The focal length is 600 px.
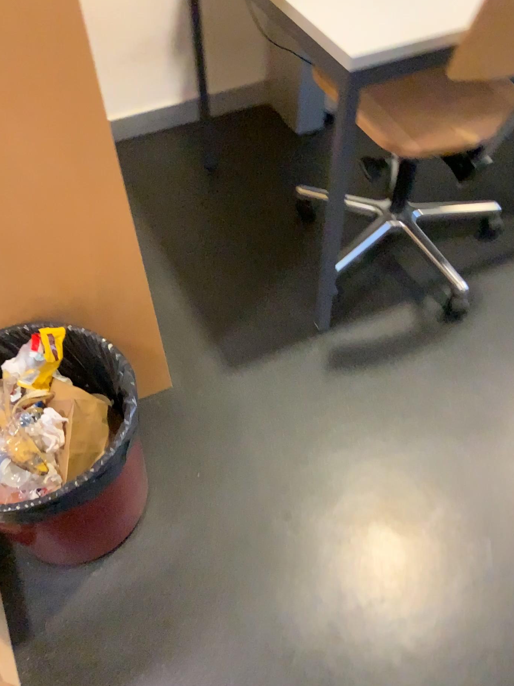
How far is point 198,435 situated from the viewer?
139 centimetres

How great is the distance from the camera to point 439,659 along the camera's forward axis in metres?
1.10

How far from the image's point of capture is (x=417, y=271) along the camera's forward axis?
5.56ft

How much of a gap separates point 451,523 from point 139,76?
1606mm

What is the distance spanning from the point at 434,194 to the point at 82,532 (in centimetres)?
137

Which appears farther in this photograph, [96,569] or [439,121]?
[439,121]

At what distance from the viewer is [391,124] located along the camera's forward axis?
132cm

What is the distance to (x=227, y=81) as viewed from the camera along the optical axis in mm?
2103

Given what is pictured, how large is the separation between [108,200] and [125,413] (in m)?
0.36

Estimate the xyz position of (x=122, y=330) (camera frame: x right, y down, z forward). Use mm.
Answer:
(-280, -25, 1251)

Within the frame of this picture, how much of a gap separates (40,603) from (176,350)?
2.11 feet

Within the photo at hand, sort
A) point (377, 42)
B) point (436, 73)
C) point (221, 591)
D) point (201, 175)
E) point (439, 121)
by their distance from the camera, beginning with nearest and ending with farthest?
point (377, 42)
point (221, 591)
point (439, 121)
point (436, 73)
point (201, 175)

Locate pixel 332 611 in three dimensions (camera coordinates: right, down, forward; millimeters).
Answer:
(143, 512, 1150)

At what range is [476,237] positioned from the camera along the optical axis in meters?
1.80

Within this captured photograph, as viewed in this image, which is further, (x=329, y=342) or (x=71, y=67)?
(x=329, y=342)

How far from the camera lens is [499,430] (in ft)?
4.52

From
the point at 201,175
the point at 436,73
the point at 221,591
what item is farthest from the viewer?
the point at 201,175

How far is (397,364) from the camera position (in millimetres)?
1496

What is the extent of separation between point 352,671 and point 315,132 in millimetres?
1645

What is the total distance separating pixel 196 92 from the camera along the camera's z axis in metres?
2.03

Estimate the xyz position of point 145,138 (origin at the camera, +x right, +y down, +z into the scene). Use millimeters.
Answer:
(-385, -704, 2064)

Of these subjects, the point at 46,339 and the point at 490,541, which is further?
the point at 490,541

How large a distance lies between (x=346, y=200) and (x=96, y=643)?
126 centimetres
